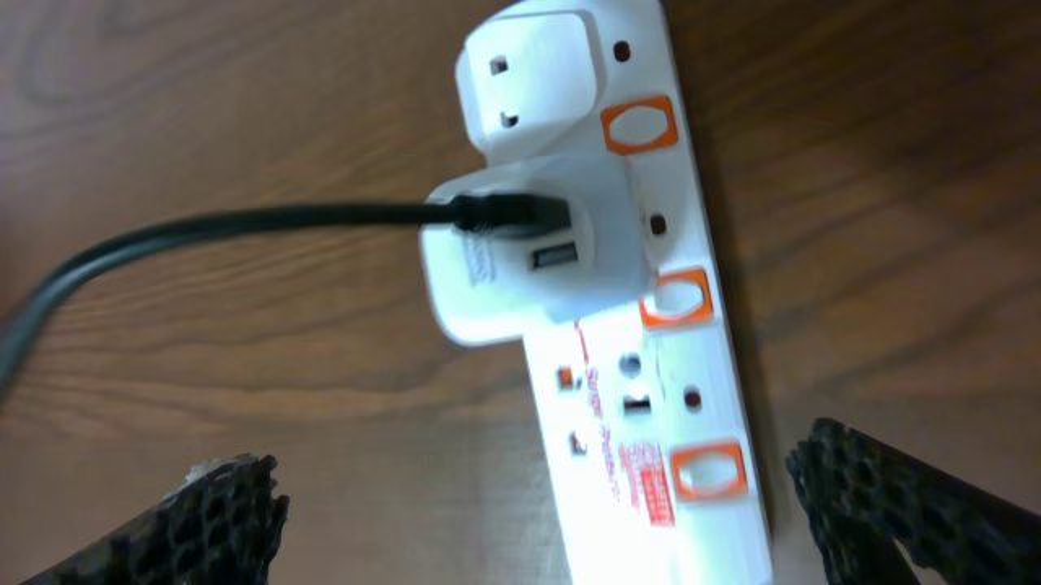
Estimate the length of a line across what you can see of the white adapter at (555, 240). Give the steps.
Real size ≈ 6.4 cm
Edges: (426, 271), (640, 221)
Size in the image = √((640 - 426)² + (271 - 221)²) = 220 px
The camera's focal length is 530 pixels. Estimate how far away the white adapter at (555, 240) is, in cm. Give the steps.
Distance from the camera = focal length · real size / size in the image = 530 · 6.4 / 220 = 15.4 cm
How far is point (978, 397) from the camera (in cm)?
15.2
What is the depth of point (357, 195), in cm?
24.4
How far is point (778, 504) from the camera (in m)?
0.177
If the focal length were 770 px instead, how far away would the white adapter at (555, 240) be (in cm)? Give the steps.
Distance from the camera = focal length · real size / size in the image = 770 · 6.4 / 220 = 22.4 cm
